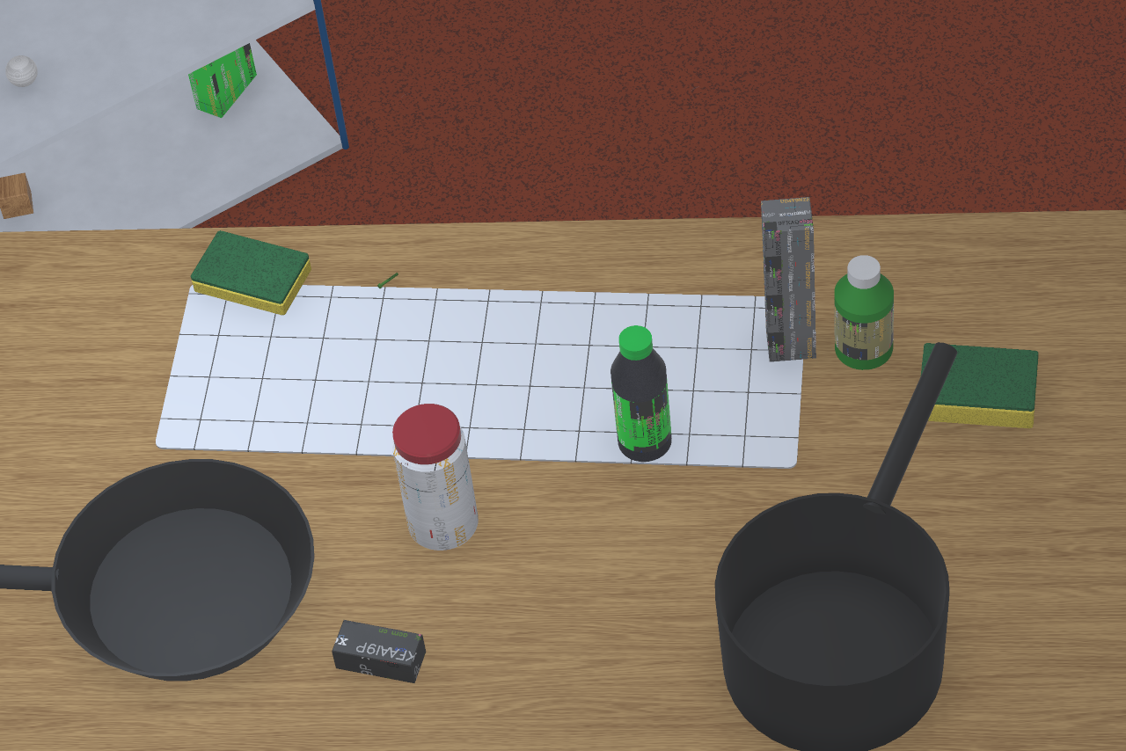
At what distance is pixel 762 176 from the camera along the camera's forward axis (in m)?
4.038

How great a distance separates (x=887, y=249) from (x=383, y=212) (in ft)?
3.949

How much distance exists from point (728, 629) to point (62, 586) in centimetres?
62.1

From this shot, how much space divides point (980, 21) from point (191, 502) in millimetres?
1732

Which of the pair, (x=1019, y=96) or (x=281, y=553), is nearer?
(x=281, y=553)

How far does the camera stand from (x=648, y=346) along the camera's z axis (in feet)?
8.980

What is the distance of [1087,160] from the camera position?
4011 millimetres

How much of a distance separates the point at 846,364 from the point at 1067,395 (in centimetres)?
20.9

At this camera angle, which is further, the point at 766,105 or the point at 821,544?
the point at 766,105

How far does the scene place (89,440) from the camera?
2.915m

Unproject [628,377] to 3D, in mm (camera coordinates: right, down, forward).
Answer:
(59, 2, 2757)

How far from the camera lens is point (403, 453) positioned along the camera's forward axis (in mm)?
2697

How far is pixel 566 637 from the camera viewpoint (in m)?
2.731

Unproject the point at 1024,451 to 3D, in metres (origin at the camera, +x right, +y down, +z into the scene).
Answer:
(0.427, 0.070, 2.821)

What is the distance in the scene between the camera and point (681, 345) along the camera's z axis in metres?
2.928

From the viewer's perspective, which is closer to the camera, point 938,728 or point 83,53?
point 938,728

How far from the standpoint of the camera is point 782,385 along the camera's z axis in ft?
9.475
